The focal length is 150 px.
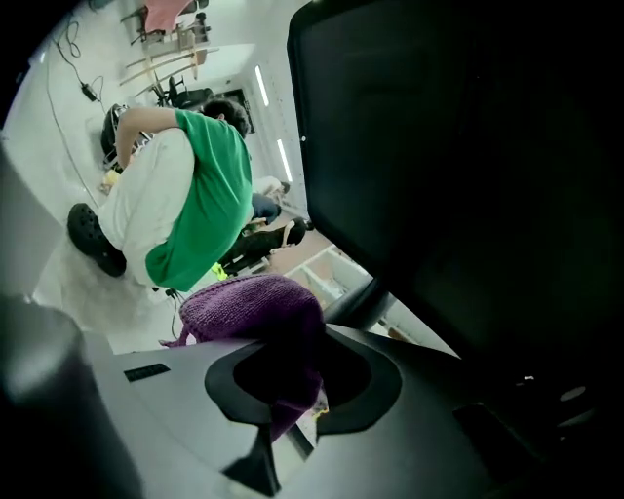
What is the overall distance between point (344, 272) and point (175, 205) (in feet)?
5.976

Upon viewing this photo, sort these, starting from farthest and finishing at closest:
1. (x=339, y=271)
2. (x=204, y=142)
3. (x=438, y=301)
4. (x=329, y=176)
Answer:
(x=339, y=271), (x=204, y=142), (x=329, y=176), (x=438, y=301)

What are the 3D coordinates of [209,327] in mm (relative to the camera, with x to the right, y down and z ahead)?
(-62, 48, 75)

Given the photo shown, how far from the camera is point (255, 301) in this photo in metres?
0.088

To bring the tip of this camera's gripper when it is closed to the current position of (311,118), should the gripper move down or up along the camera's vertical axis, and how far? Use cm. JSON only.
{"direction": "up", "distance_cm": 18.4}

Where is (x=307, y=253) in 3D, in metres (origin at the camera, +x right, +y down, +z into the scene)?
(-0.042, 0.051, 3.012)

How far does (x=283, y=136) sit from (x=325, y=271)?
388.1 centimetres

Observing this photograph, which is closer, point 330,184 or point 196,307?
point 196,307

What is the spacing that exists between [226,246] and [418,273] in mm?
570

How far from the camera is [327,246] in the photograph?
3.089 meters

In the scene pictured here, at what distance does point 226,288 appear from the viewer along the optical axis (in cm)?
9.4

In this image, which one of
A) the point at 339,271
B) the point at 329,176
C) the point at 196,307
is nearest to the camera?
the point at 196,307

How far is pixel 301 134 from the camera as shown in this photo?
0.134m

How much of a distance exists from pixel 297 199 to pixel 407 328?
15.285ft

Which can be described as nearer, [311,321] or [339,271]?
[311,321]

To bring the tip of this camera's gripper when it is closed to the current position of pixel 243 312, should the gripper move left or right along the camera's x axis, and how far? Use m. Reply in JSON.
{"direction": "left", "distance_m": 0.034}

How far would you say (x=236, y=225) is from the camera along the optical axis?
50.5 centimetres

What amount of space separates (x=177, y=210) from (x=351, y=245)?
47.7 centimetres

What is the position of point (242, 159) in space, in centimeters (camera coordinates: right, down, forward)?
(-23.6, -32.3, 44.3)

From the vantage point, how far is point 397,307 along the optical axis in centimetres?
131.3

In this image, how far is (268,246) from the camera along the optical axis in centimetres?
193.2

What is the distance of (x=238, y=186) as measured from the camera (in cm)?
45.5

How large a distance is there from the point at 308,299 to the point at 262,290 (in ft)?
0.102

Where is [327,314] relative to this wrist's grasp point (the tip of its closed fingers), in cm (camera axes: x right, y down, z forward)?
(2.5, 1.2, 3.9)

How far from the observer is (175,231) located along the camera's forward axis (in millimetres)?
342

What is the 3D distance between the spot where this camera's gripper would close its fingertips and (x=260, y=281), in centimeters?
4.3

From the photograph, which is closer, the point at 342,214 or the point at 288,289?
the point at 288,289
